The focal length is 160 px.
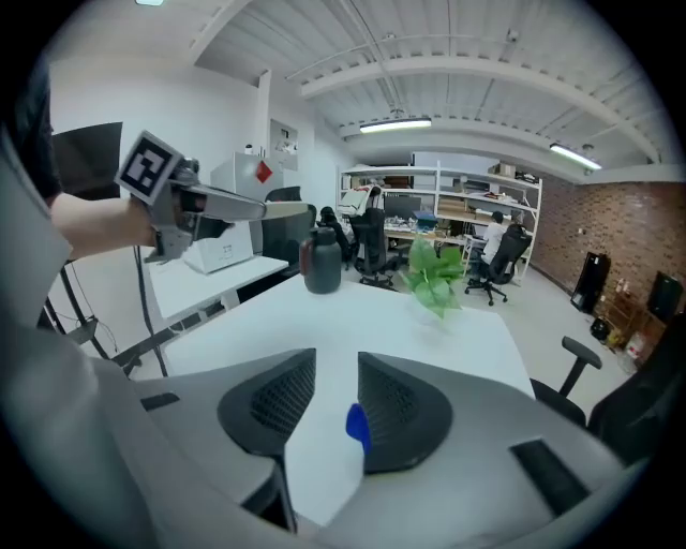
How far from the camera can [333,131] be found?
8.907 ft

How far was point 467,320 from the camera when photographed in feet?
1.29

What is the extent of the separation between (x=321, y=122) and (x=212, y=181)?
7.843 ft

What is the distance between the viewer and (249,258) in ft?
2.88

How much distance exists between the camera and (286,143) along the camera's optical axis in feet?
5.45

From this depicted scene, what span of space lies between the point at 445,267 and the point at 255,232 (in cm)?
141.3

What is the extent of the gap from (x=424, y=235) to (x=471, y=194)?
1.42m

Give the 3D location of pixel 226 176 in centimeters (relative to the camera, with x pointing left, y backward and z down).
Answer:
(90.9, -104.2, -78.1)

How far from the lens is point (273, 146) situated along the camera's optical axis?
1.53 m

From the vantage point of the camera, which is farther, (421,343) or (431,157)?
(431,157)

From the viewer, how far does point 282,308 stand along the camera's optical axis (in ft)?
1.55

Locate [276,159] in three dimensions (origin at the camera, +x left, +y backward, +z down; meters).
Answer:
(0.743, -1.610, -1.338)

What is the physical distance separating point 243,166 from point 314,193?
5.801ft

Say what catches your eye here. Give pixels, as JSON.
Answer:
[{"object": "cloth", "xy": [358, 427]}]

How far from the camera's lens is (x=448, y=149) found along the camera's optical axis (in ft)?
8.28

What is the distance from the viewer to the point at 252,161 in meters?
1.06

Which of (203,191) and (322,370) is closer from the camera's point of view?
(203,191)

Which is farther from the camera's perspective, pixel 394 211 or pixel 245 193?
pixel 394 211
